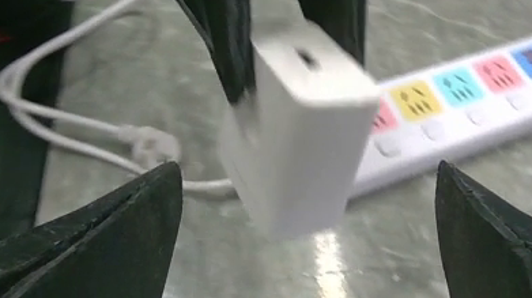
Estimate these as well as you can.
If depth keying removed only the more distant of the white plastic power strip and the white square plug adapter, would the white square plug adapter disappear from the picture?
Answer: No
Which way, right or left, should the white plastic power strip be pushed, as seen from the camera, to bring it to the middle of the picture?
Answer: Left
A crop window is centered on the white plastic power strip. To re-center it on the white square plug adapter, which way should it slide, right or left?
Answer: Left
If someone wrongly assumed the white square plug adapter and the white plastic power strip were equally far from the camera, would they underestimate or overestimate how big the white square plug adapter is compared with the white plastic power strip?
Answer: Overestimate
